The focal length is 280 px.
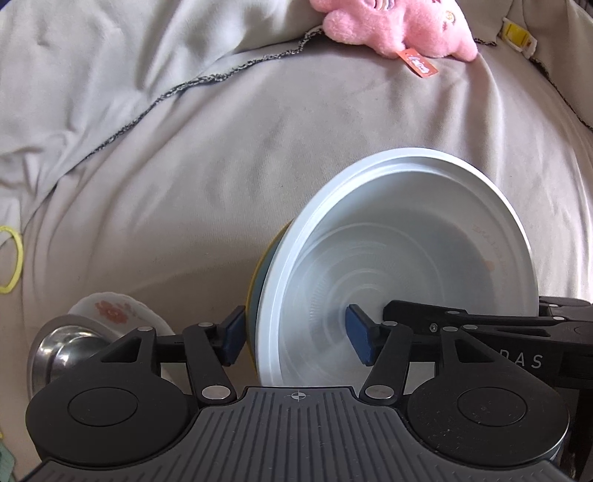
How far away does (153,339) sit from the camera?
0.263ft

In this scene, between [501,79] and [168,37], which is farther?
[501,79]

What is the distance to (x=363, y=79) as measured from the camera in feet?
0.887

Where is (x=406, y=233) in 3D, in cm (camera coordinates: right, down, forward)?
(6.0, -0.7, 14.5)

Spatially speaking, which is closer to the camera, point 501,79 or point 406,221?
point 406,221

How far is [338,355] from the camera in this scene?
141 mm

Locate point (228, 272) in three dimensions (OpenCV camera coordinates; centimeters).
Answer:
(-5.5, 2.2, 21.8)

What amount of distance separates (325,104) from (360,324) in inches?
9.12

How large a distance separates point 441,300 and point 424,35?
1.079 feet

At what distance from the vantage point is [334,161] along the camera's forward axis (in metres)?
0.240

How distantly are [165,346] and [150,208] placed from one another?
19.2 cm

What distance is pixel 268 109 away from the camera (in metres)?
0.262

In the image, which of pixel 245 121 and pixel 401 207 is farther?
pixel 245 121

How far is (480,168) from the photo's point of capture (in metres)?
0.228

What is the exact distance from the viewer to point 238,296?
0.212 meters

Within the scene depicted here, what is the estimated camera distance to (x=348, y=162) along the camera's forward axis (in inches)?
9.40

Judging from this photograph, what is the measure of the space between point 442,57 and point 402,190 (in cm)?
33.1
